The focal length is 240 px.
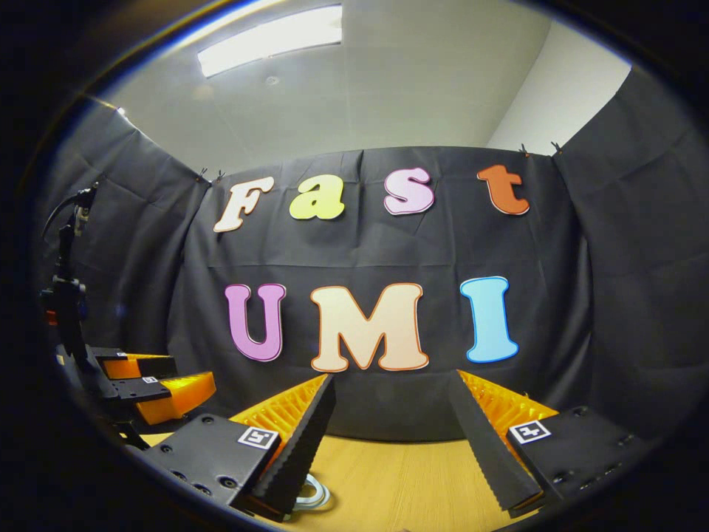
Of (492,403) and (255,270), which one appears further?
(255,270)

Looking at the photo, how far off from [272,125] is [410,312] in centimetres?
252.6

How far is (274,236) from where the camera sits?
2.919ft

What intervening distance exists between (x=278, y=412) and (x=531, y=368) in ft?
2.60

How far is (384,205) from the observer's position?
0.86 m

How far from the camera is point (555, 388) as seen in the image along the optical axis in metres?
0.50

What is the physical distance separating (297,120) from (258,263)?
6.671ft

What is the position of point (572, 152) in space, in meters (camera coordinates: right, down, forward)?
(0.947, -0.612, 0.601)

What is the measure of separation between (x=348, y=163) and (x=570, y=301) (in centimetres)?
111.5

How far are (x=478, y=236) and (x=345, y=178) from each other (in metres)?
0.60

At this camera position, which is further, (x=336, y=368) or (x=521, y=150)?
(x=521, y=150)

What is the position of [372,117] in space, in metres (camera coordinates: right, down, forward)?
(0.108, -1.671, 1.922)

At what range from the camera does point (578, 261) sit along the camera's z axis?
59.9 centimetres

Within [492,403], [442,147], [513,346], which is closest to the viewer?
[492,403]

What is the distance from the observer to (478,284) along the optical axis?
0.67 m

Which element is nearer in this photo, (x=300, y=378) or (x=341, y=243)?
(x=300, y=378)

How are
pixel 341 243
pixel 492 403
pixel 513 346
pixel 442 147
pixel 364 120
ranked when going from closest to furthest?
pixel 492 403, pixel 513 346, pixel 341 243, pixel 442 147, pixel 364 120

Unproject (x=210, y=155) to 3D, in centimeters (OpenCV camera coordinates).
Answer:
(-199.2, -163.6, 239.5)

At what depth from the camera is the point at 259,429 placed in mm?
71

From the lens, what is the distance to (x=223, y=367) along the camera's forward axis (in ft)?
2.40

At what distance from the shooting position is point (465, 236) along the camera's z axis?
74.0cm

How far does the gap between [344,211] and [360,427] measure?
2.840ft

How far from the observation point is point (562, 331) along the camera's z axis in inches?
21.67
